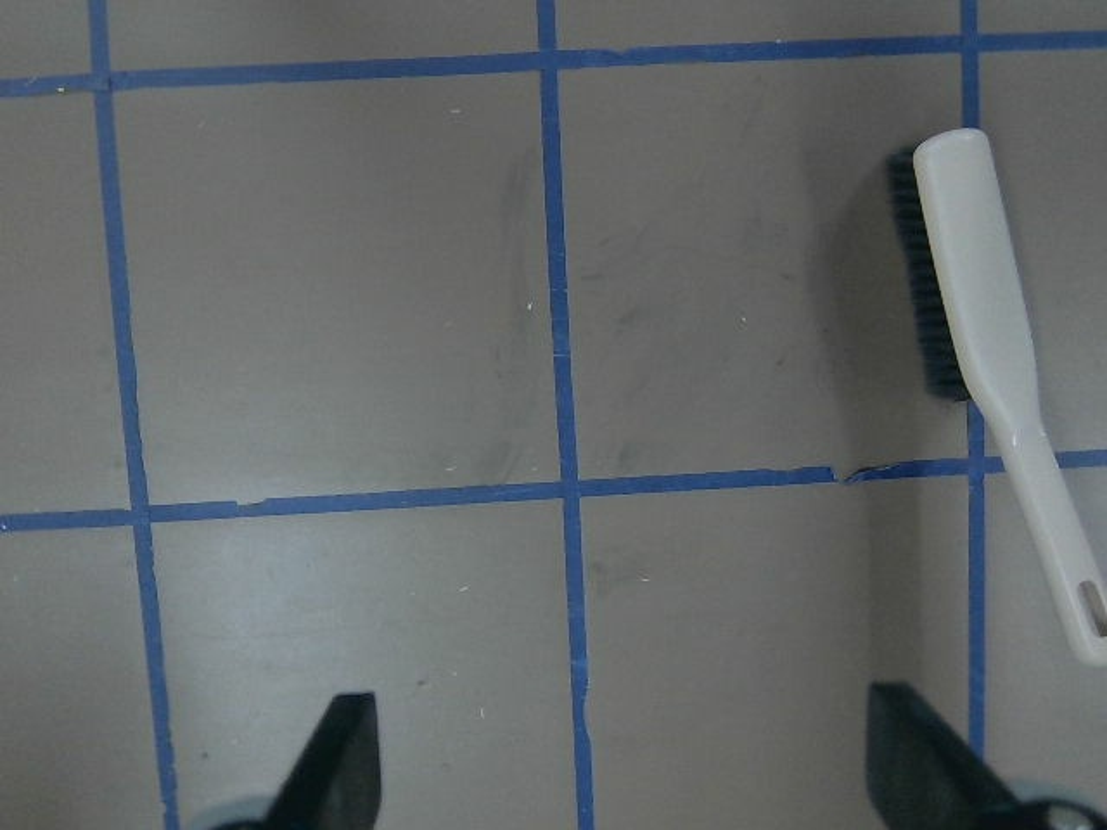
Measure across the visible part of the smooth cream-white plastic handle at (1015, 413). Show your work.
Real span ≈ 27.0 cm
Edges: (942, 133), (1080, 658)
Span in the image = √((1080 - 942)² + (658 - 133)²) = 543 px
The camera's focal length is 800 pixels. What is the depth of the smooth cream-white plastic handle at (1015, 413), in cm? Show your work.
Depth = focal length · real span / span in the image = 800 · 27.0 / 543 = 39.8 cm
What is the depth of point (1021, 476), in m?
0.405
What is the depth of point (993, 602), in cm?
47.6
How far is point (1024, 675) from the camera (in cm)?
48.1
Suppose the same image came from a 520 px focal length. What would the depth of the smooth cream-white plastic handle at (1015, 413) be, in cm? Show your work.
Depth = focal length · real span / span in the image = 520 · 27.0 / 543 = 25.9 cm
